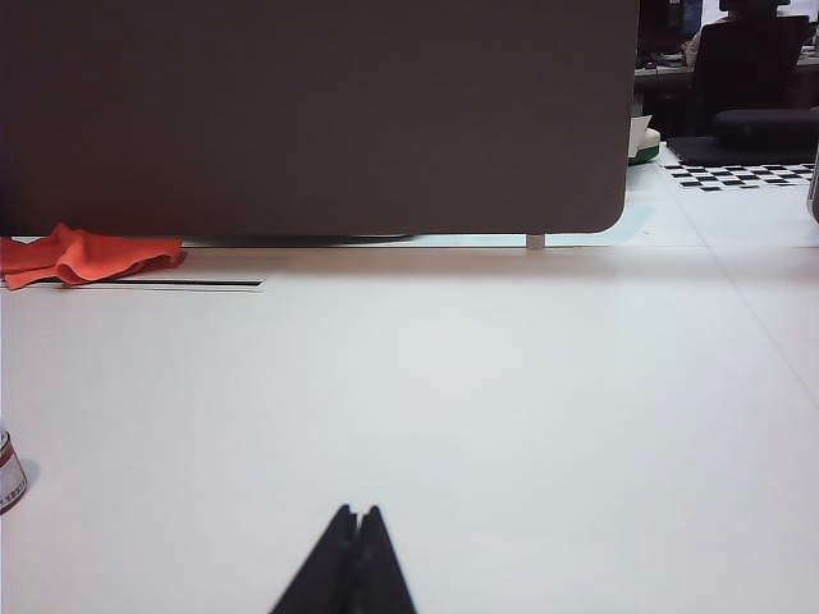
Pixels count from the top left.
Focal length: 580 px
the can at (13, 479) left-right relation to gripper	left
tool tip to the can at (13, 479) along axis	18.8 cm
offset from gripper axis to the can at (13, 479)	left 24.9 cm / down 20.4 cm
